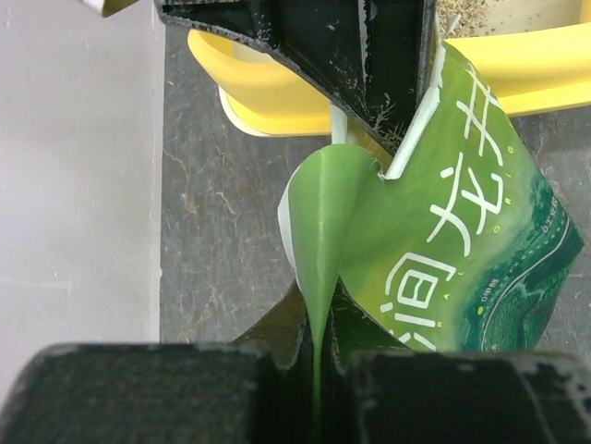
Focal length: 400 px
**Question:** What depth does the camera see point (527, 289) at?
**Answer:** 9 in.

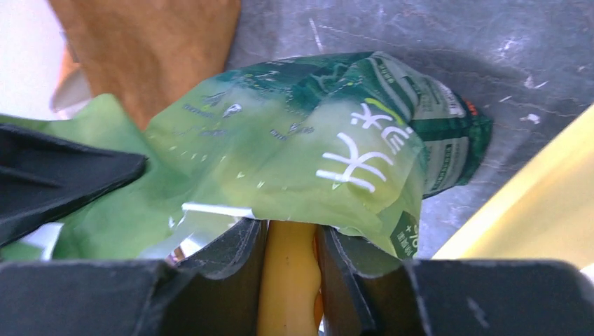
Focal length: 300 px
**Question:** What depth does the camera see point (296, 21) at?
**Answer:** 15 in.

